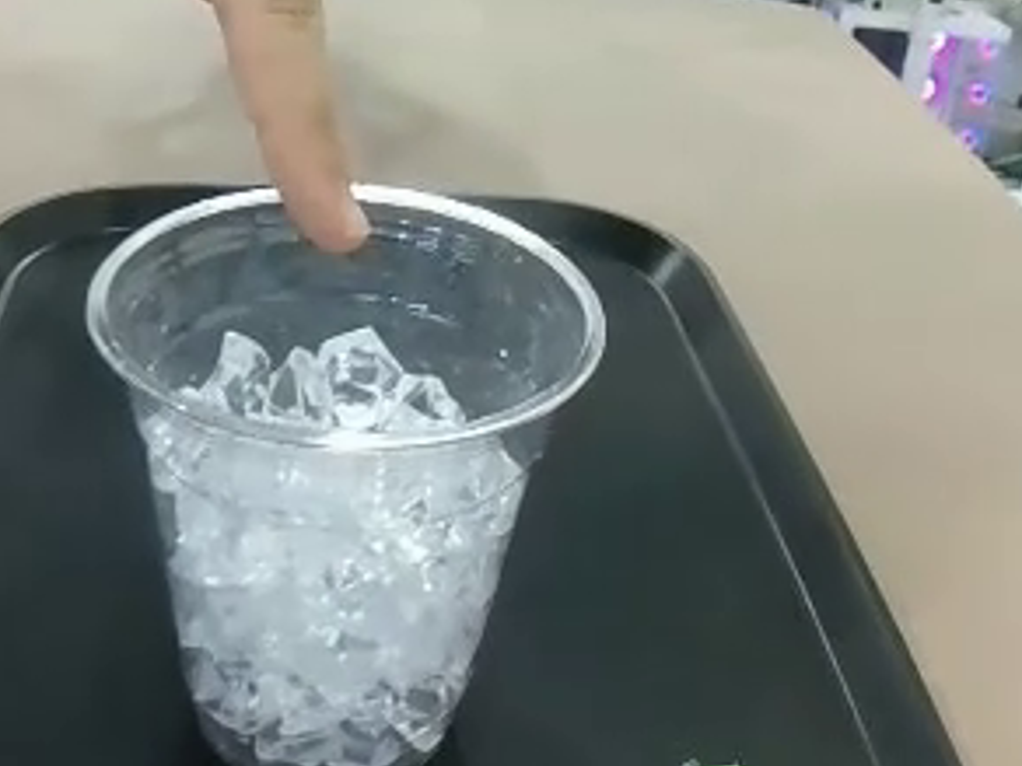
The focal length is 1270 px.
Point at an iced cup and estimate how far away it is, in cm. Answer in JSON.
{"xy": [337, 491], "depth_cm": 20.8}
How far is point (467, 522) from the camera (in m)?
0.223
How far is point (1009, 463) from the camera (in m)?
0.377
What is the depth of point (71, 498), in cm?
34.5
